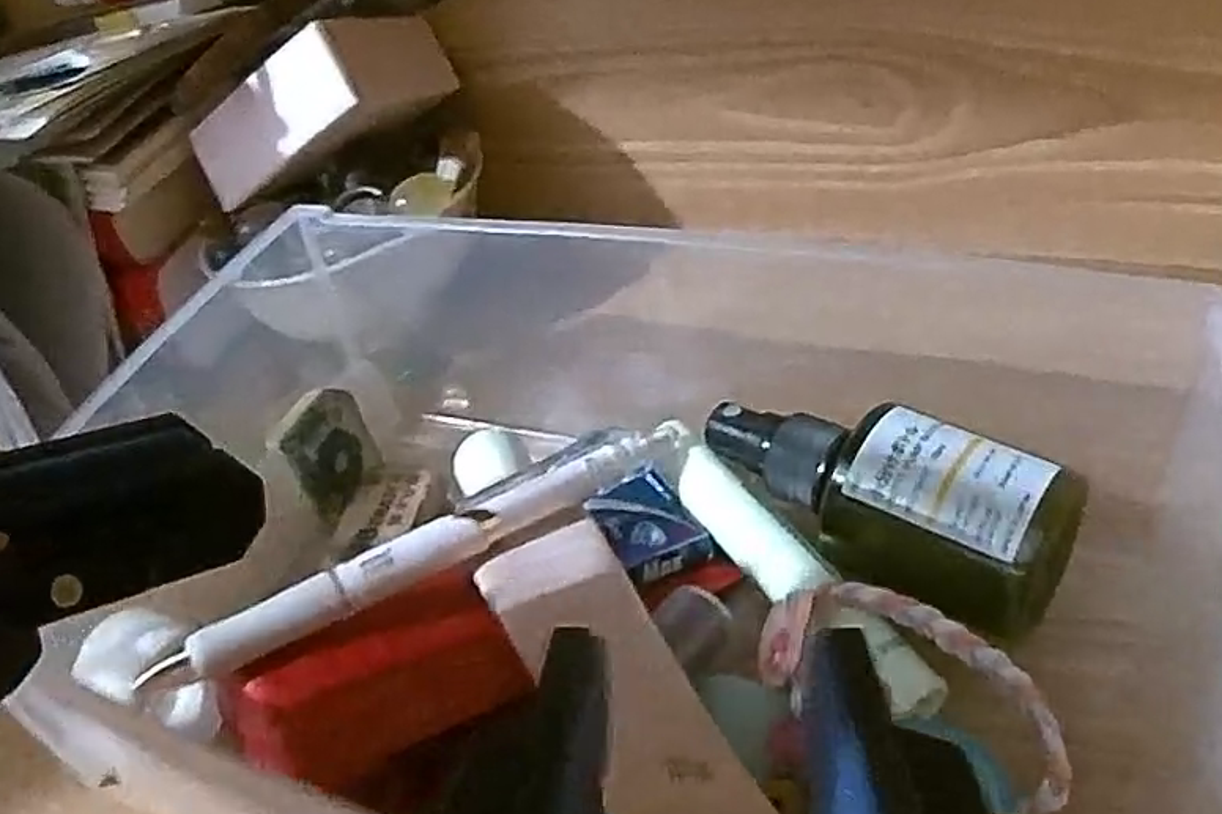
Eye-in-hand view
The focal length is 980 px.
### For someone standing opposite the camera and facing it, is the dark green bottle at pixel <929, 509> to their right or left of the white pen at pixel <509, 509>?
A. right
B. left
B.

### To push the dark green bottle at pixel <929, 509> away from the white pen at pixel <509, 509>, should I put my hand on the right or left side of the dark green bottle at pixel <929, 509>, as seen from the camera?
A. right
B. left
B.

